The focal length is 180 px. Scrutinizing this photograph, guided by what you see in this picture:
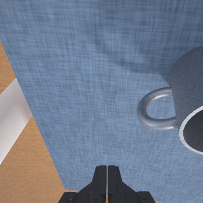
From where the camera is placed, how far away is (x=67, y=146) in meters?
0.33

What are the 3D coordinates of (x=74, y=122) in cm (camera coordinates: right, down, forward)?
(-4.2, 3.2, 27.8)

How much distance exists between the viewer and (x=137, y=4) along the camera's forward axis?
0.16 m

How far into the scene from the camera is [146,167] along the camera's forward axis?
328 millimetres

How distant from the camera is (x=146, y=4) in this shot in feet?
0.51

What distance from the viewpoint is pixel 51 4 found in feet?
0.56

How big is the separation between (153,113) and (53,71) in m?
0.14

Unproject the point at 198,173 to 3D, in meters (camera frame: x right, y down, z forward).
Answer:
(0.177, 0.131, 0.312)

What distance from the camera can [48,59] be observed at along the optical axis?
8.28 inches

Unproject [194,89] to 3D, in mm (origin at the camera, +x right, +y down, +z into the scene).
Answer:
(72, -9, 134)

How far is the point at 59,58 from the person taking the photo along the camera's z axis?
20.7 centimetres

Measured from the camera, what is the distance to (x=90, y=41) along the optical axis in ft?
0.61

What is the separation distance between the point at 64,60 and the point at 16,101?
282mm

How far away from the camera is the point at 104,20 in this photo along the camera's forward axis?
170 millimetres
